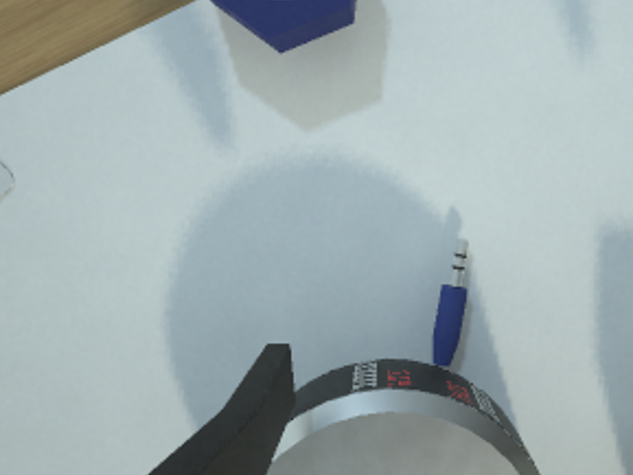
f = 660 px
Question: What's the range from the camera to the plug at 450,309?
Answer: 18 centimeters

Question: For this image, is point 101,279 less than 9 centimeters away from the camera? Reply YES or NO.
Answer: NO

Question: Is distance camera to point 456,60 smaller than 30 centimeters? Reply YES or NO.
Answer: YES

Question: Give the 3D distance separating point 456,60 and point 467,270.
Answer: 6 centimeters

